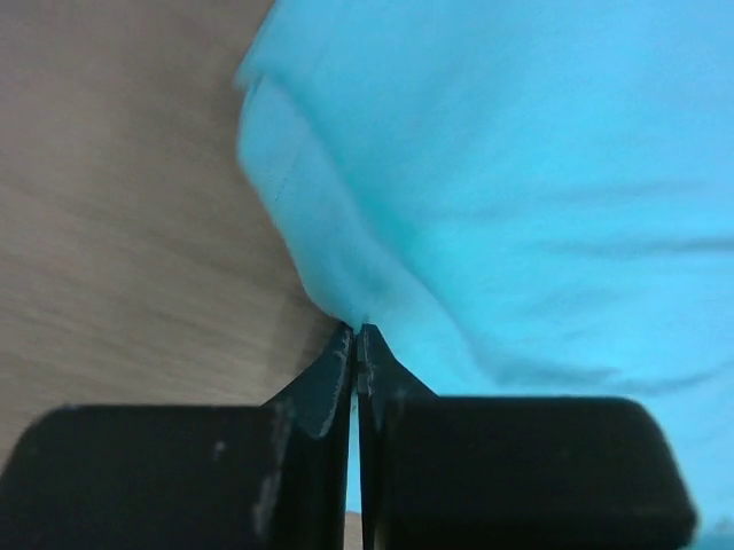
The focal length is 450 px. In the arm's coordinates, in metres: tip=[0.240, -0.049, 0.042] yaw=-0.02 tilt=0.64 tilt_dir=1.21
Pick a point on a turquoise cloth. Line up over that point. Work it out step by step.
Turquoise cloth: pixel (493, 182)
Going straight down, the gripper lands at: (342, 307)
Offset right in the image ≈ 0.061 m
Offset up in the image ≈ 0.046 m
Image right, in the arm's axes = (cos(yaw), sin(yaw)) = (cos(-0.02), sin(-0.02)) = (1.000, -0.020)
Image up, in the arm's axes = (-sin(yaw), cos(yaw)) = (0.020, 1.000)
Move = offset right · image right + offset up · image up = 0.061 · (1.000, -0.020) + 0.046 · (0.020, 1.000) = (0.062, 0.045) m
Target = tip + move = (0.240, -0.049) + (0.062, 0.045) = (0.302, -0.004) m
Length of the move = √(0.062² + 0.045²) = 0.077 m
Lined up before moving (within 0.02 m)? 0.077 ≥ 0.02, so no
